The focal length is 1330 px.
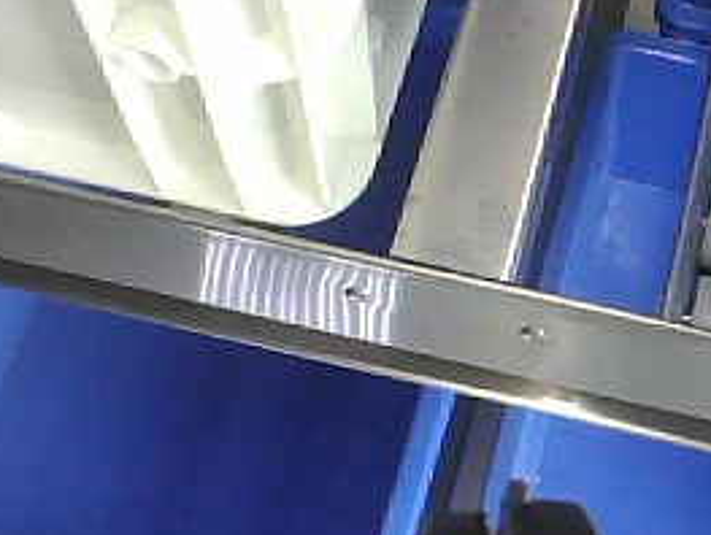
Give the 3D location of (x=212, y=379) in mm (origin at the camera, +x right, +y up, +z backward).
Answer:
(-101, -80, -969)

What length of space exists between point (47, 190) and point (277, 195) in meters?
0.07

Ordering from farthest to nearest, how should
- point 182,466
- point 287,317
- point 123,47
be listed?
point 182,466
point 287,317
point 123,47

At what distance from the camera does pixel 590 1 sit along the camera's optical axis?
439mm

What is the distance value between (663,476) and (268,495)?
27.7 centimetres

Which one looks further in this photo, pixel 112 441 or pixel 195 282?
pixel 112 441

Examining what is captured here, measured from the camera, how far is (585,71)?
17.42 inches

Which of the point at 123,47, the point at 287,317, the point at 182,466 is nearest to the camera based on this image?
the point at 123,47

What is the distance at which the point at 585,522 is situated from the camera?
10.5 centimetres

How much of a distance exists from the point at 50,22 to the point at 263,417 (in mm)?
603

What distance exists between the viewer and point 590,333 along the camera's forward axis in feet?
1.31

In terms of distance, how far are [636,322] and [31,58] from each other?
19.5 cm

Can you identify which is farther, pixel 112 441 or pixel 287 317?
pixel 112 441

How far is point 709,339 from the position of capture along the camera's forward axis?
397mm

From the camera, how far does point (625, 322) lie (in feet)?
1.29

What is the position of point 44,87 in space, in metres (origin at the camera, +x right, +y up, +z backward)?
(-0.094, 0.055, -0.419)

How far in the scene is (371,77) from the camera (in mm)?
399

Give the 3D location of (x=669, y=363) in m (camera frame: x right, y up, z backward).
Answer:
(0.096, -0.030, -0.401)

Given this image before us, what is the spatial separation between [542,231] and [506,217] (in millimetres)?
24

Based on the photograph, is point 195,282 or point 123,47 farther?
point 195,282

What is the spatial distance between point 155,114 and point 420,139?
9.5 cm

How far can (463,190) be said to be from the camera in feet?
1.34

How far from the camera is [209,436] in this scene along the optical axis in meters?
0.95
